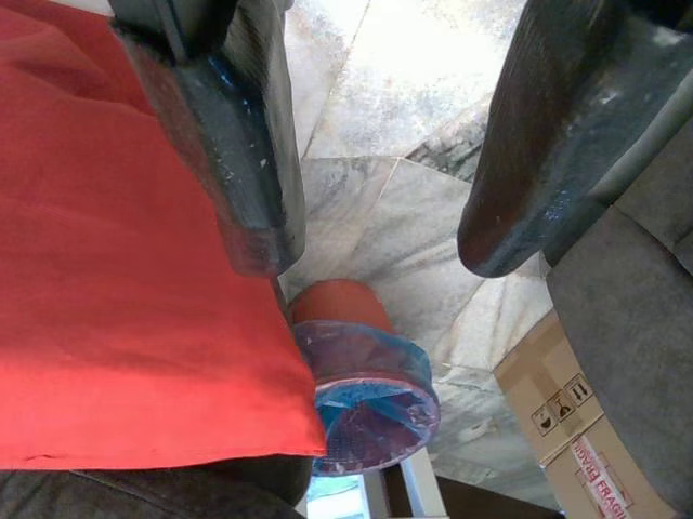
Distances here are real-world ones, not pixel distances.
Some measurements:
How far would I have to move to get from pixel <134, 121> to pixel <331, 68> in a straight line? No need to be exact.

34 centimeters

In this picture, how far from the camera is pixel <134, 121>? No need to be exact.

33 centimeters

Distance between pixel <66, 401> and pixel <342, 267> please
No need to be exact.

63 centimeters

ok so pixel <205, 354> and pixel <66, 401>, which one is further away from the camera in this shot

Pixel <205, 354>

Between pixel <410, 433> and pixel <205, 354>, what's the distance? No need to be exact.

55 centimeters

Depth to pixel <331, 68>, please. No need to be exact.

59 centimeters

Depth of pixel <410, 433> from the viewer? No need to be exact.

71 centimeters

